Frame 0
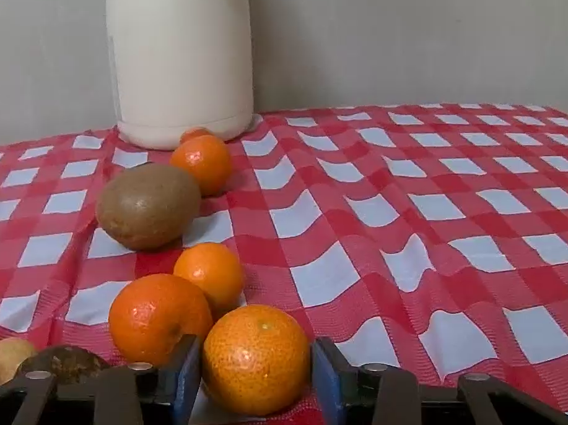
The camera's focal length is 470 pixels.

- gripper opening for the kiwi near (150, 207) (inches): 2.4
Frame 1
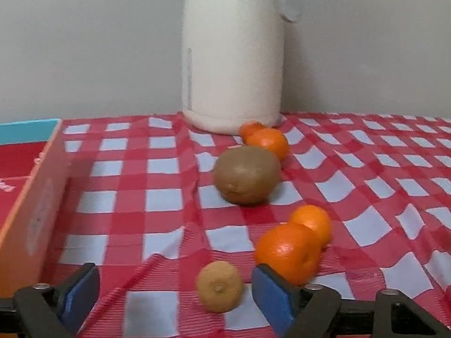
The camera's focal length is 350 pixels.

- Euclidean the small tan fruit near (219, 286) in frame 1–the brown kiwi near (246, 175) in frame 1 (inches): 4.4
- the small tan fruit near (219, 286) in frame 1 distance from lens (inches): 7.0
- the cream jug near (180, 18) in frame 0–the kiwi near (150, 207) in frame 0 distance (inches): 7.2
